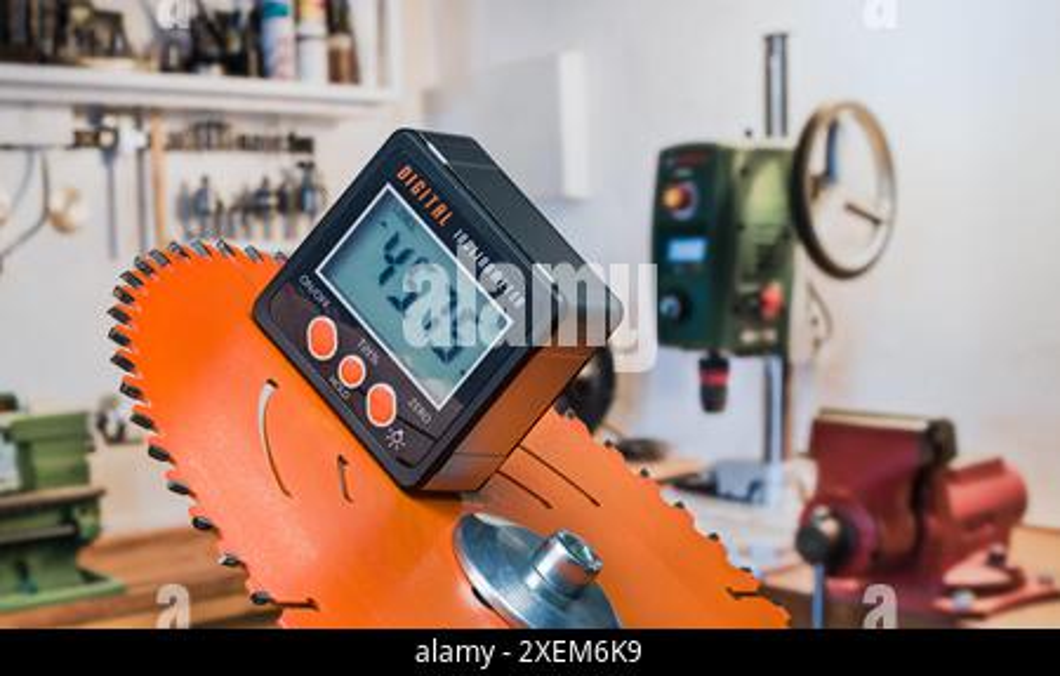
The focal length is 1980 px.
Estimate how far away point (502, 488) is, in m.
0.878
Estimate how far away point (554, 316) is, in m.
0.783
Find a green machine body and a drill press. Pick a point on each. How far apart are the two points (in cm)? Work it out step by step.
Green machine body: at (724, 248), depth ≈ 273.2 cm
Drill press: at (757, 248), depth ≈ 275.8 cm
Offset across the image ≈ 4.8 cm
Depth offset = 275.8 - 273.2 = 2.6 cm
Total distance = sqrt(offset across the image^2 + depth offset^2) = sqrt(4.8^2 + 2.6^2) = 5.5 cm
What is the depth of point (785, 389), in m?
2.888
